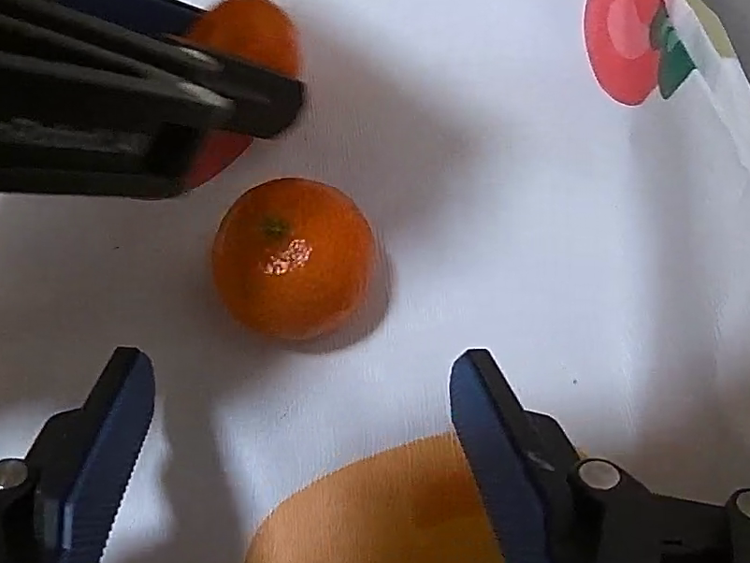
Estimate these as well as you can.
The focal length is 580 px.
Query: Distance of the large glossy orange at (293, 251) from the lens (mm)?
Result: 118 millimeters.
Query: the large glossy orange at (293, 251) how wide
In mm, please.
Result: The large glossy orange at (293, 251): about 35 millimeters.
